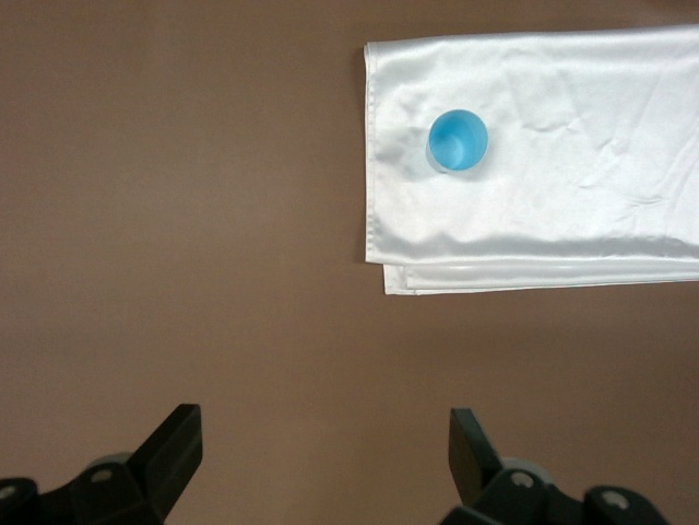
Along the camera's viewing axis, pixel (618, 498) is 9.4 cm out.
A string stretched from pixel (210, 290) to pixel (639, 253) would measure 63.1 cm.
The range from the camera to pixel (210, 290) is 63.0 cm.
The distance from the camera to pixel (424, 131) is 60.6 cm.
The depth of pixel (639, 253) is 61.0 cm.
